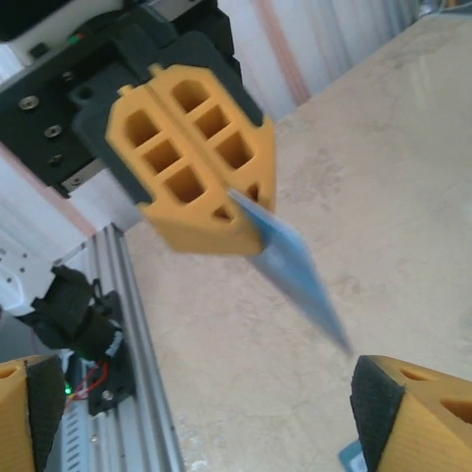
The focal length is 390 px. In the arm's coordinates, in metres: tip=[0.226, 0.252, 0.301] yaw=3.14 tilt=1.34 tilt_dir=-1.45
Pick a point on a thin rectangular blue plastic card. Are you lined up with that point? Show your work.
Thin rectangular blue plastic card: pixel (290, 264)
Where the gripper would land if lowered straight down: below the image
Gap right in the image: about 0.024 m
Gap up in the image: about 0.033 m
Image right, in the arm's axes = (cos(yaw), sin(yaw)) = (cos(3.14), sin(3.14)) = (-1.000, 0.002)
Image up, in the arm's axes = (-sin(yaw), cos(yaw)) = (-0.002, -1.000)
Move = gap right * image right + gap up * image up = 0.024 * (-1.000, 0.002) + 0.033 * (-0.002, -1.000) = (-0.024, -0.033) m
Goal = tip + move = (0.226, 0.252) + (-0.024, -0.033) = (0.202, 0.219) m
Length of the move = sqrt((-0.024)^2 + (-0.033)^2) = 0.041 m
Lined up (within 0.02 m)? 0.041 >= 0.02, so no
